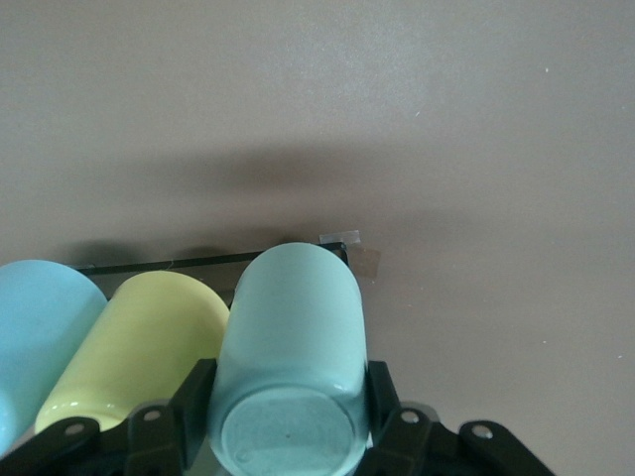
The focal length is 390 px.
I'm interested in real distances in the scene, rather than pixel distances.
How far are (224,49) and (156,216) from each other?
0.131 meters

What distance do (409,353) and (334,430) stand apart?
0.215 metres

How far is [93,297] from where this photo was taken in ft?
0.713

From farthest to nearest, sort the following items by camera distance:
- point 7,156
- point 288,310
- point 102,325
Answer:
1. point 7,156
2. point 102,325
3. point 288,310

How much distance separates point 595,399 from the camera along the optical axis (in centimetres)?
34.2

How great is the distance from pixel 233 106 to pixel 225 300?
0.150 m

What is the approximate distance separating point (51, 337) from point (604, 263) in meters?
0.375

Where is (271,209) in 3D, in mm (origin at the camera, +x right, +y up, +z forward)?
(-36, 22, 289)

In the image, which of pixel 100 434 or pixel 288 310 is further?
pixel 288 310

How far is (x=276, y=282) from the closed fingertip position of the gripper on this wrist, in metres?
0.042

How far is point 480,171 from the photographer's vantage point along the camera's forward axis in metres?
0.278

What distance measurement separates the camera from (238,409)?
0.408 ft

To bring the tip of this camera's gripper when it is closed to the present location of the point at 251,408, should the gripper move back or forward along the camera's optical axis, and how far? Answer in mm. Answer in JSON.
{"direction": "back", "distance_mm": 39}

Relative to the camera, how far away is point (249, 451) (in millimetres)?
129

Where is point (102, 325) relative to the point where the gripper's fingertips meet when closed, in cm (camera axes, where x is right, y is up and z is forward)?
(-9.6, 1.7, 2.4)

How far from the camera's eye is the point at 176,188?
0.284m

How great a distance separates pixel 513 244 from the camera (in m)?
0.296

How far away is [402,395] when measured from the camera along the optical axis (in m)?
0.342

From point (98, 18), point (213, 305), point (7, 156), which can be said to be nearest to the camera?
point (213, 305)

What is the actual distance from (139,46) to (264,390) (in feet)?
0.797

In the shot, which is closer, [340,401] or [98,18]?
[340,401]

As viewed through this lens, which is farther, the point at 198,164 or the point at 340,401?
the point at 198,164

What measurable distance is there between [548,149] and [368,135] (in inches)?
5.10

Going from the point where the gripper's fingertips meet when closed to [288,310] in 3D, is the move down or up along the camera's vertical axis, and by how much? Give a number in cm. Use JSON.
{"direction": "up", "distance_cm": 3.2}

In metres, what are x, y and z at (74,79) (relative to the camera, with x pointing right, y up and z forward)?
(-0.168, 0.110, 0.261)

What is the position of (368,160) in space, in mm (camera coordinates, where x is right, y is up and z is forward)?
(35, 57, 277)

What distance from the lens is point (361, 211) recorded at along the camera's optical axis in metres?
0.289
